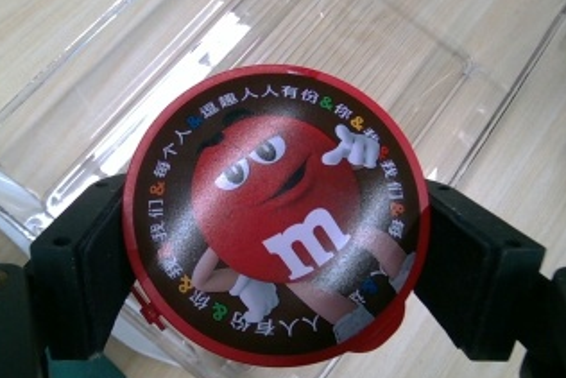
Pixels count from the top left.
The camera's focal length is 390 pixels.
Query: How wide is the round red candy tin from the gripper's point of view (cm)?
Result: 6.2 centimetres
